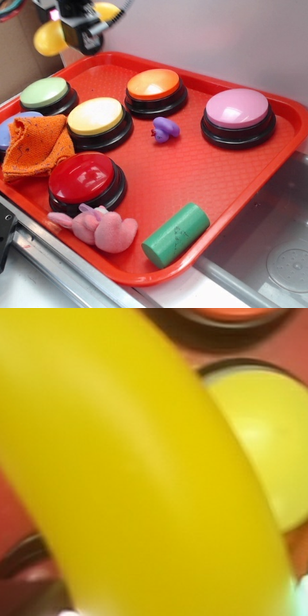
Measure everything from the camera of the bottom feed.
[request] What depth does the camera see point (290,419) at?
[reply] 7.0 inches
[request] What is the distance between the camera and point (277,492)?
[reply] 7.1 inches
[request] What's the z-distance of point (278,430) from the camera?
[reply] 7.0 inches
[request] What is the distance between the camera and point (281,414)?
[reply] 7.0 inches
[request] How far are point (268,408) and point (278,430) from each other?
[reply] 0.4 inches
